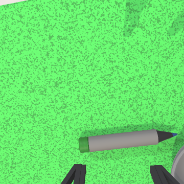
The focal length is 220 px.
How should I move, left or right, to get my gripper in line with the marker?
A: right B: left
A
